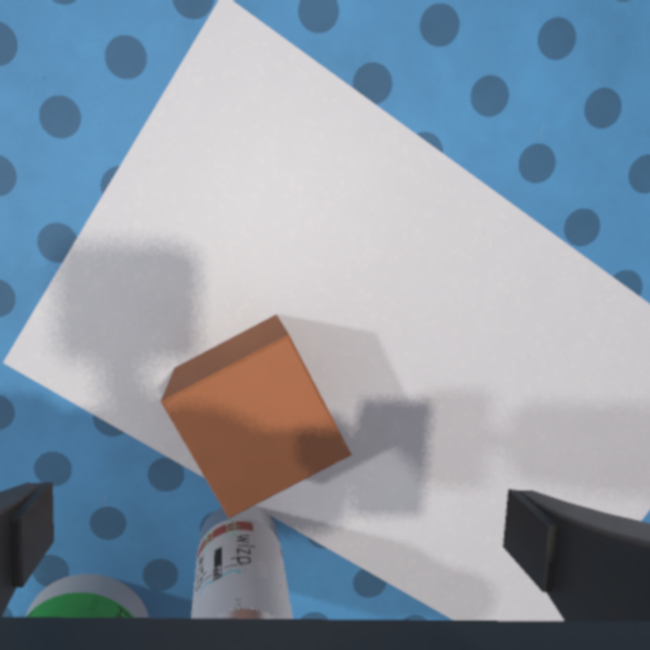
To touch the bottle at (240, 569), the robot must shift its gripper 0.5 inches to the left, 2.8 inches down and 3.5 inches forward.
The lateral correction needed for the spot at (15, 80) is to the left.
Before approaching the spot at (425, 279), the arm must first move 3.2 inches to the right and 2.0 inches up.
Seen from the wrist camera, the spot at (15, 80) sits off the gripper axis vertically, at 5.6 inches up.
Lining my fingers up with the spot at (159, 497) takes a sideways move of 2.2 inches to the left.
